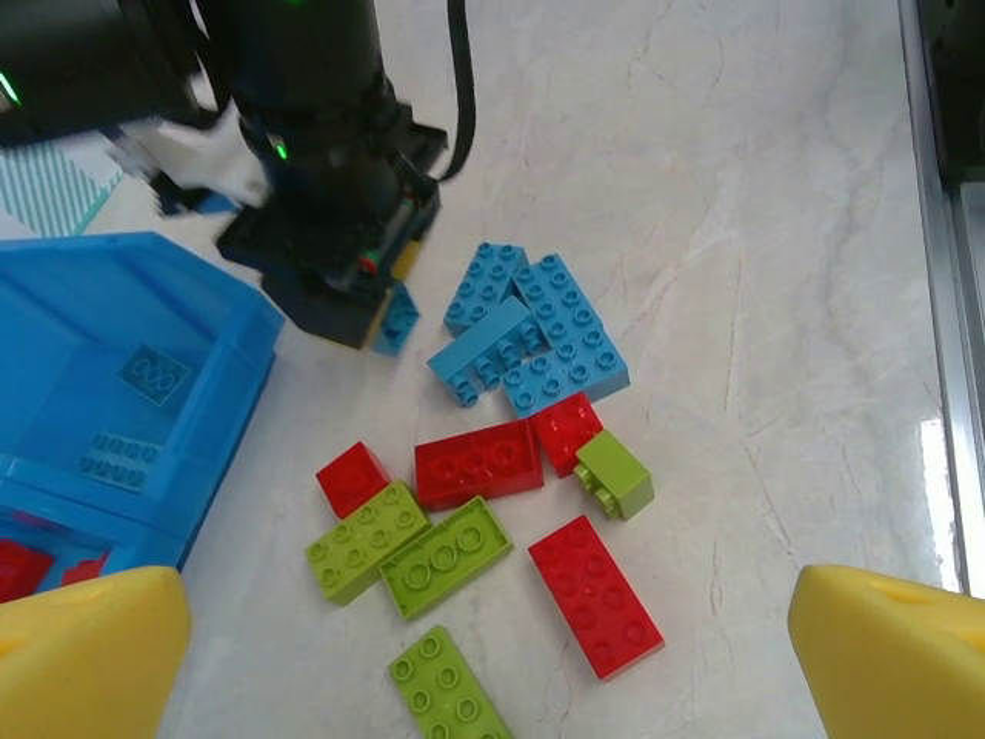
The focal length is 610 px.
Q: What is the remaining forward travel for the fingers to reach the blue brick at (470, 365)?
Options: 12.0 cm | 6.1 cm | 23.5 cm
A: 23.5 cm
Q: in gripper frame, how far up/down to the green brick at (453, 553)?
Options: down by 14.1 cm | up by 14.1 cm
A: down by 14.1 cm
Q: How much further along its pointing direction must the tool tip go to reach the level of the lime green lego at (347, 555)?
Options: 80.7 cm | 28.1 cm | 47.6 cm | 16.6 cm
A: 16.6 cm
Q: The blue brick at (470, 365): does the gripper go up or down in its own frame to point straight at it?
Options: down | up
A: down
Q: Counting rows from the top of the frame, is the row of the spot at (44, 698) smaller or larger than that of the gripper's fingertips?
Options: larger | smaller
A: larger
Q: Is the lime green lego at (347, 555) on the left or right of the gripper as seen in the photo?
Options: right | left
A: left
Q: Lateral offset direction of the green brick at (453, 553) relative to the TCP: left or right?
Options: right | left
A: left
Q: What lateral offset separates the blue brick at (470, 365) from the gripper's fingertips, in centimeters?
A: Left by 0.8 cm.
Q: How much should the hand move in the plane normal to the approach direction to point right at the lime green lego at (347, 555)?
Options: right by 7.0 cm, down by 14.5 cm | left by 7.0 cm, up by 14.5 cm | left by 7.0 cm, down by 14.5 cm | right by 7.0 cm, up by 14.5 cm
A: left by 7.0 cm, down by 14.5 cm
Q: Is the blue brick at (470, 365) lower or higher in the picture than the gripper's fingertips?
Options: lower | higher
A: higher
